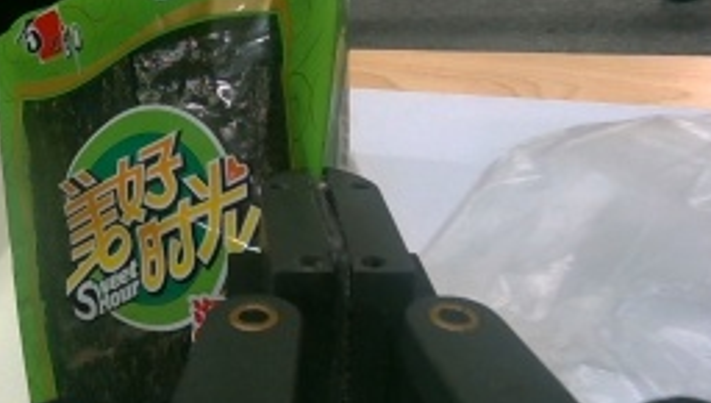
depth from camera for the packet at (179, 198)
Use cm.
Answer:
13.4 cm
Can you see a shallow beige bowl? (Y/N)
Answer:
N
